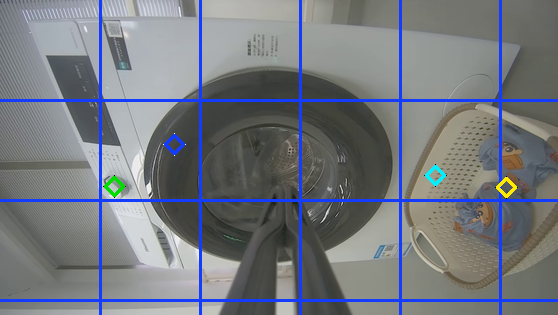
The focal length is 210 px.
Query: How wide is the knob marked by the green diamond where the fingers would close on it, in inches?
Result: 2.0 inches
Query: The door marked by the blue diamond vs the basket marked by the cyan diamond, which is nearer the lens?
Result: The door
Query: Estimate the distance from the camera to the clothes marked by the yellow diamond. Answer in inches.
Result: 14.5 inches
